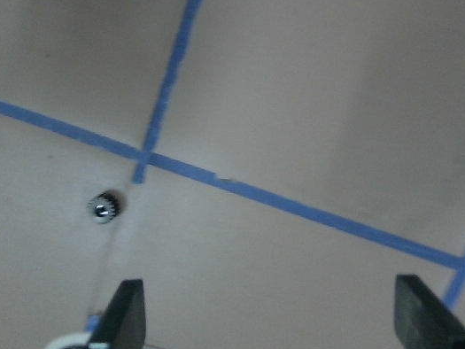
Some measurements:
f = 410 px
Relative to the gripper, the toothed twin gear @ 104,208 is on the left.
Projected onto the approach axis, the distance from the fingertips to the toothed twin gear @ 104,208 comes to 15 cm.
